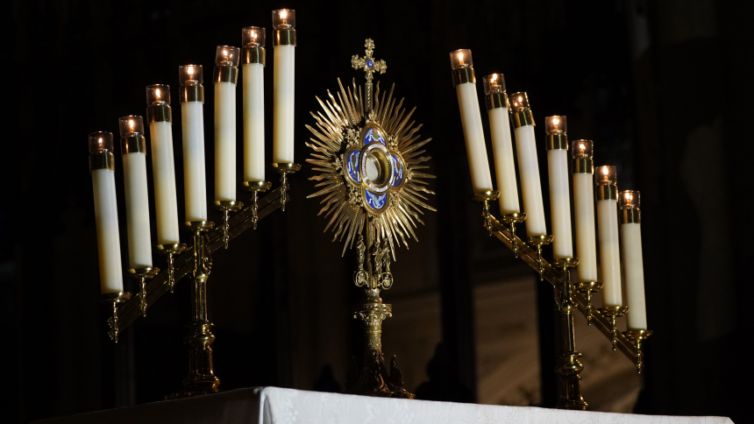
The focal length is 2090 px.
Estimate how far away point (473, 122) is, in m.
5.63
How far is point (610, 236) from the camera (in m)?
5.84
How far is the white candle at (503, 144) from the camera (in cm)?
567.2
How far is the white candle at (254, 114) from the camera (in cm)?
482.8
